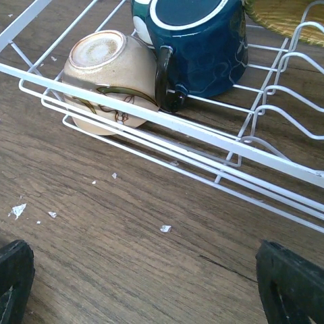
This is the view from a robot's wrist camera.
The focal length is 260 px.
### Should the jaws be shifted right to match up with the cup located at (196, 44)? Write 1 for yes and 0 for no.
1

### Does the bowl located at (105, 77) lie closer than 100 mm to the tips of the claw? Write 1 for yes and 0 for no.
0

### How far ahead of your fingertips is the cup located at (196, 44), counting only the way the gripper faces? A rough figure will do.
17 cm

